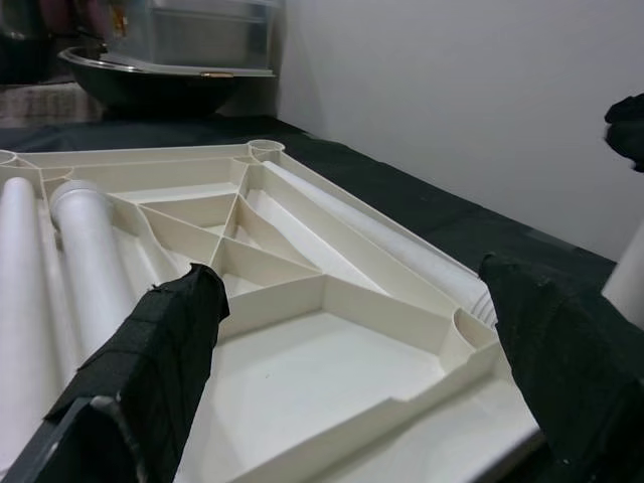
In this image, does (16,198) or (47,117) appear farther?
(47,117)

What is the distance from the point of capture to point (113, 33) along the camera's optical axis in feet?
2.484

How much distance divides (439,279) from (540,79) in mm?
388

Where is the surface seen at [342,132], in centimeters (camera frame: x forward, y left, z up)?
(76.5, -3.6, 20.5)

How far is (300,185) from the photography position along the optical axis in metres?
0.434

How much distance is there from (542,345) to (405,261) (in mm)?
232

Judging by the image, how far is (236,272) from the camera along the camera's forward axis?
0.971ft

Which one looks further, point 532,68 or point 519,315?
point 532,68

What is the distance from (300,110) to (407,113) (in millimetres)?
250

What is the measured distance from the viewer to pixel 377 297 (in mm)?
265

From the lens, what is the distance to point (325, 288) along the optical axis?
27.3cm

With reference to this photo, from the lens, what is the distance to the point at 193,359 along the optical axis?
0.273 feet

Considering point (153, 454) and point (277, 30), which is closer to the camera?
point (153, 454)

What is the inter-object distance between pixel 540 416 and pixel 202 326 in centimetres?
7.1

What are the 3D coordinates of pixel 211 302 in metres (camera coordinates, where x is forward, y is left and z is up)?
(0.095, 0.026, -0.014)

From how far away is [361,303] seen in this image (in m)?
0.270

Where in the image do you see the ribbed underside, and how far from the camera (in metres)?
(303, 301), 0.268 metres

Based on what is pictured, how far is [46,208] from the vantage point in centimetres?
34.5
